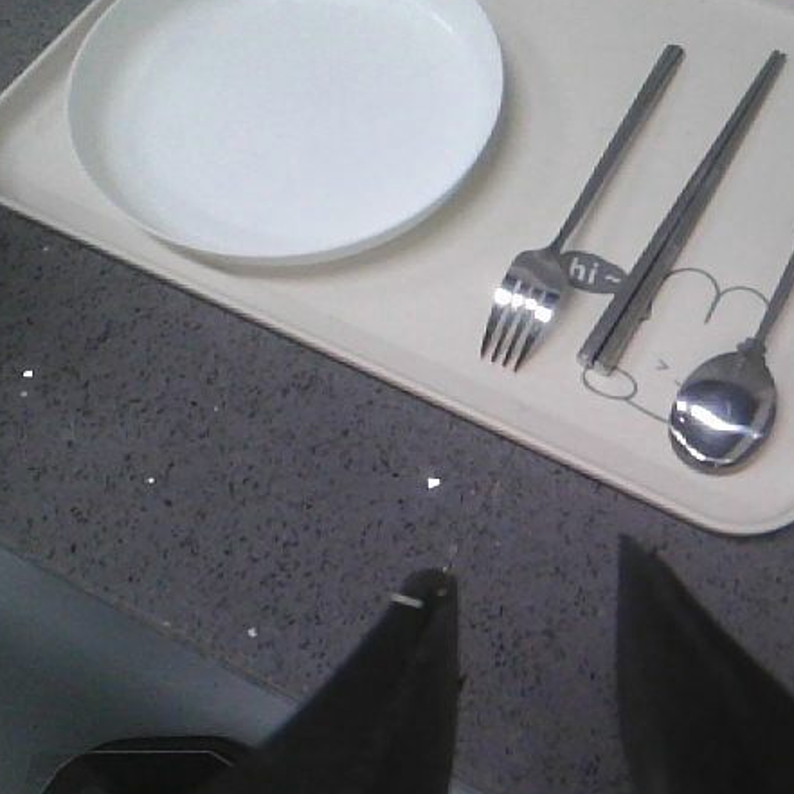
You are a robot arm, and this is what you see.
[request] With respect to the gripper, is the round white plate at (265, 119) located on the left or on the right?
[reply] left
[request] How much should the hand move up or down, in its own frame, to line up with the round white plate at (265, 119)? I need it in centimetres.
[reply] up: 4.4 centimetres
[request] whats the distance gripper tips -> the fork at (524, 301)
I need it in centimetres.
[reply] approx. 23.8 centimetres
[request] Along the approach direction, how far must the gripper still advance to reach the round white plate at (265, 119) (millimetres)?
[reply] approx. 305 millimetres
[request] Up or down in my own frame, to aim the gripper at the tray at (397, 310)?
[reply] down
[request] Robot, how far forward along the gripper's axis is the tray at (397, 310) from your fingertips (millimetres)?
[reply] approx. 241 millimetres
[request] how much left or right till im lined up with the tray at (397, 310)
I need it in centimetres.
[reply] left: 5.6 centimetres
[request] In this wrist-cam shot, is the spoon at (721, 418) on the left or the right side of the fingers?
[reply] right
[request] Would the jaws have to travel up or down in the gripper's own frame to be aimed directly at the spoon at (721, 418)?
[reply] down
